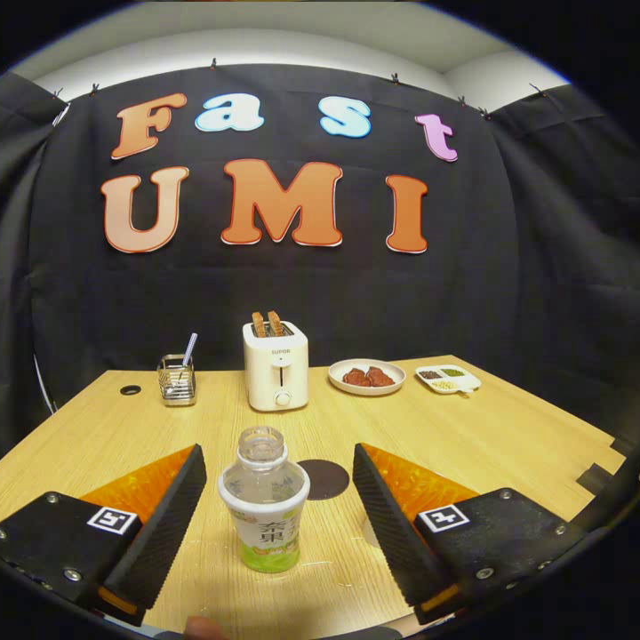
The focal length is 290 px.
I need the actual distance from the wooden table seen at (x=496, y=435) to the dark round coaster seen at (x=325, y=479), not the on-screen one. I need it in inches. Close to 13in.
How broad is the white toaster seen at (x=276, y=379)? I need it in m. Just about 0.11m.
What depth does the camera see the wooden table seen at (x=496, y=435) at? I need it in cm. I'd estimate 38cm.
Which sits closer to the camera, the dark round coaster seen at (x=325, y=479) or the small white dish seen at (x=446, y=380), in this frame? The dark round coaster is the nearer one.
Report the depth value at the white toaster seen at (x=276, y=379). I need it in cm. Looks like 50cm.
